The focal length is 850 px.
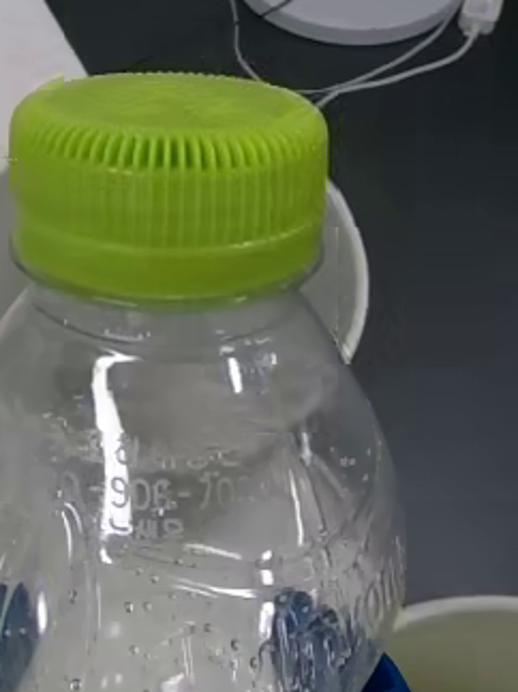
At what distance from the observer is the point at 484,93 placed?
1.847 metres

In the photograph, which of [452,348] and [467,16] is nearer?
[452,348]

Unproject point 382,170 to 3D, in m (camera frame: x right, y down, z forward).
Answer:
(0.241, -0.349, 1.728)

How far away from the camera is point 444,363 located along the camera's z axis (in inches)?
60.01

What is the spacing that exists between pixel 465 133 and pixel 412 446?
713 millimetres

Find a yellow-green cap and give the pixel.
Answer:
(170, 183)

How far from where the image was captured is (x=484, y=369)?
152.3 cm

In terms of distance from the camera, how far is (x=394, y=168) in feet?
5.685

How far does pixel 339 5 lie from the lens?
74.48 inches

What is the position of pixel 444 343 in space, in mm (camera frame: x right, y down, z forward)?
(324, -3, 1542)

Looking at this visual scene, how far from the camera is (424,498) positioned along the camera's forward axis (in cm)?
140.1

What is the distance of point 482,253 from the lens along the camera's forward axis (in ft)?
5.389

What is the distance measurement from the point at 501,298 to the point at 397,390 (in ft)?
0.921

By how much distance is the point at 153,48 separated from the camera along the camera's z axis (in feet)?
6.117

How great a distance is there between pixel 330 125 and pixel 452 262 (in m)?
0.396

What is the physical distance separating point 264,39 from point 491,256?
0.707 metres
